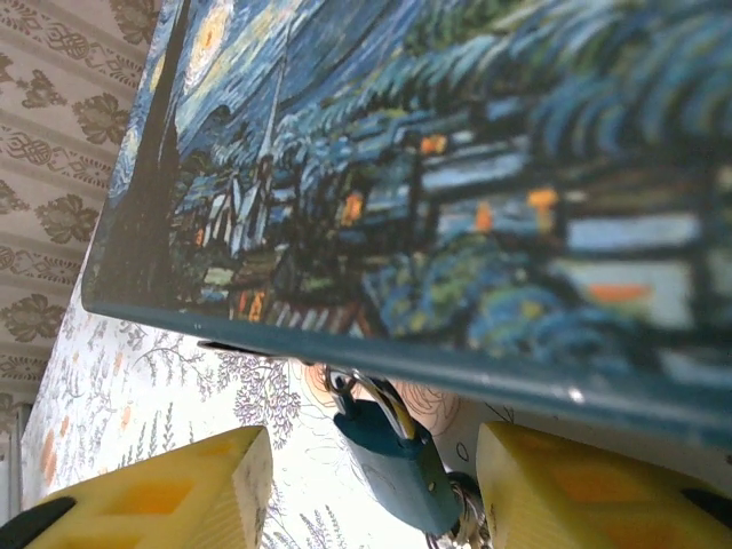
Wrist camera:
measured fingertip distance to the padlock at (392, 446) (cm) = 0.6
